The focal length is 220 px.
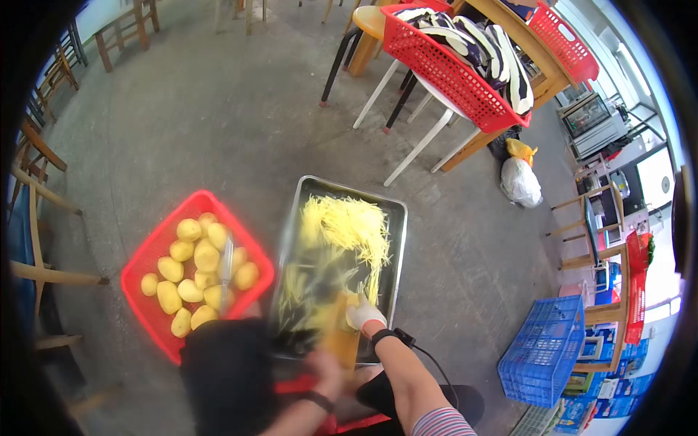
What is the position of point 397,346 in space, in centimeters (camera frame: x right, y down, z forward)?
(9.3, 24.1, 38.1)

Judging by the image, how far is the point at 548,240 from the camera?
1115mm

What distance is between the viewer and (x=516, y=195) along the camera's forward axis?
39.09 inches

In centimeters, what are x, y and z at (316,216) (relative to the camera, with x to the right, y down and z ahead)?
(-9.9, -1.9, 67.2)

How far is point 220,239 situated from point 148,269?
241 millimetres

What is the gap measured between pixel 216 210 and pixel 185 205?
8.9 centimetres

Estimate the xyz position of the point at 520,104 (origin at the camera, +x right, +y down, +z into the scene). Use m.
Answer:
(0.349, -0.240, 0.306)

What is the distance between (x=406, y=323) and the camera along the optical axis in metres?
0.710

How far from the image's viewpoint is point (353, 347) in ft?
1.587

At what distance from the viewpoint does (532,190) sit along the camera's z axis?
3.100 ft

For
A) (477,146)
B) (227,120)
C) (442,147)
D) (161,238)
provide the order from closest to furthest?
(161,238)
(227,120)
(477,146)
(442,147)

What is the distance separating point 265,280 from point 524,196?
4.307ft

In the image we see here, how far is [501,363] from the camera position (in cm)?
77.8

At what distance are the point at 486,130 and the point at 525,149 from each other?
0.862m

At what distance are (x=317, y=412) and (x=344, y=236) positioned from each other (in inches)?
19.35

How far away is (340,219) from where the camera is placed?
68.7cm

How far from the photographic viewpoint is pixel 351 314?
21.15 inches

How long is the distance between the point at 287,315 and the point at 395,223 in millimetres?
457

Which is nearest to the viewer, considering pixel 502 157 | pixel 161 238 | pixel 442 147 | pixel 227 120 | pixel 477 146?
pixel 161 238

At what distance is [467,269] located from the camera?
823mm

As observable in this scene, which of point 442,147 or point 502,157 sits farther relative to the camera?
point 502,157

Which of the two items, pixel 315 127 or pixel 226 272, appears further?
pixel 315 127
